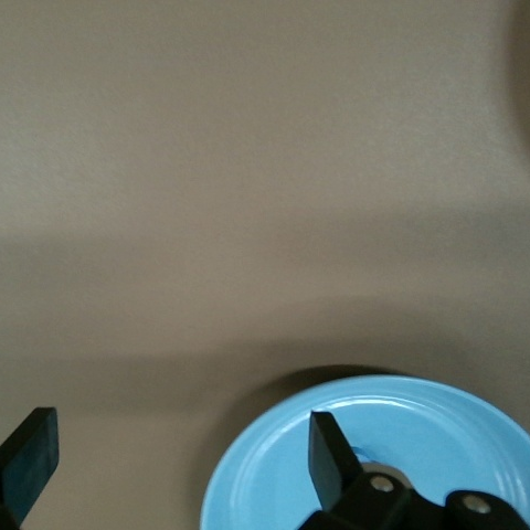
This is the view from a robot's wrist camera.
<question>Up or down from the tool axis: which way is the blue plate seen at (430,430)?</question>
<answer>Down</answer>
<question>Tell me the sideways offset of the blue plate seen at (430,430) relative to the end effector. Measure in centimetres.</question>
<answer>Right: 13.4 cm</answer>
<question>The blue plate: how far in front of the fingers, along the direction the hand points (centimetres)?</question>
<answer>7.3 cm</answer>
